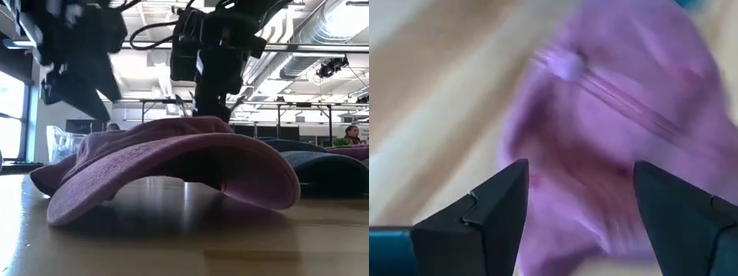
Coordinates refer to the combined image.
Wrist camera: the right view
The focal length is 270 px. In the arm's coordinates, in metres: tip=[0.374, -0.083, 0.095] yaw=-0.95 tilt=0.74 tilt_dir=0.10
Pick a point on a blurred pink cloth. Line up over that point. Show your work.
Blurred pink cloth: pixel (629, 125)
Where the gripper would land: (547, 182)
Offset right in the image ≈ 0.045 m
Offset up in the image ≈ 0.033 m
Image right, in the arm's axes = (cos(yaw), sin(yaw)) = (cos(-0.95), sin(-0.95)) = (0.582, -0.813)
Image up, in the arm's axes = (-sin(yaw), cos(yaw)) = (0.813, 0.582)
Move = offset right × image right + offset up × image up = 0.045 × (0.582, -0.813) + 0.033 × (0.813, 0.582) = (0.053, -0.017) m
New position = tip + move = (0.374, -0.083) + (0.053, -0.017) = (0.427, -0.100) m
Length of the move = √(0.053² + (-0.017)²) = 0.056 m
Lined up before the move (within 0.02 m)? 0.056 ≥ 0.02, so no
